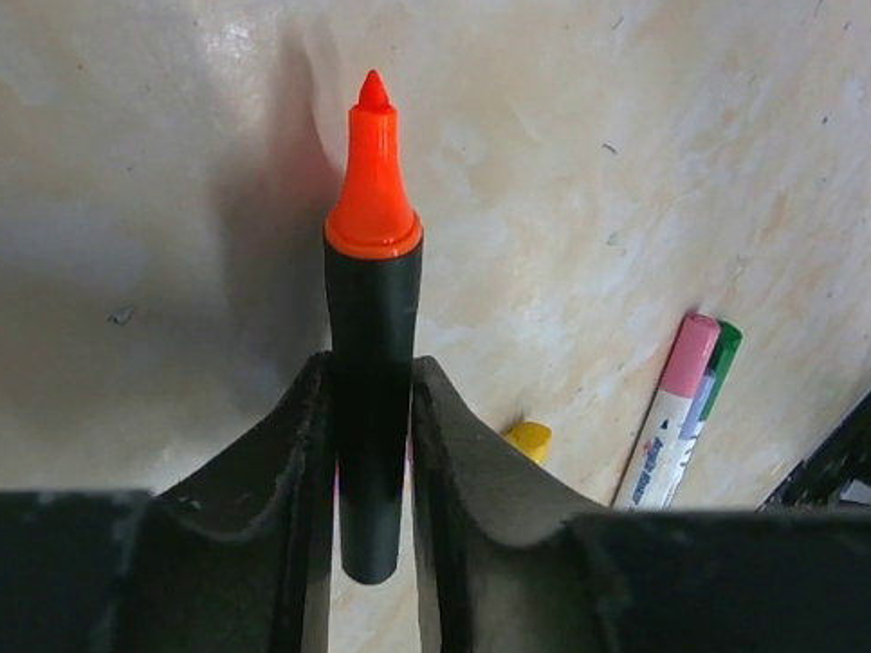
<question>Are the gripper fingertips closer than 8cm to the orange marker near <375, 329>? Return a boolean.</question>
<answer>True</answer>
